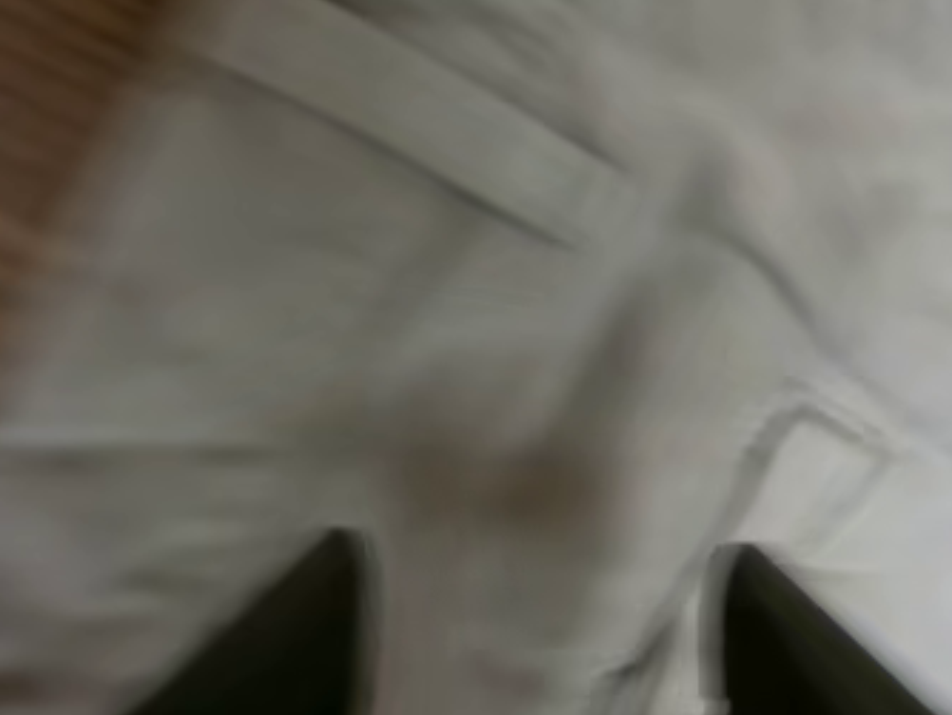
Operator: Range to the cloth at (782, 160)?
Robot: 154 millimeters
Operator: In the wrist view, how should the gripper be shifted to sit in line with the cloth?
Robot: right: 40 millimeters and up: 18 millimeters
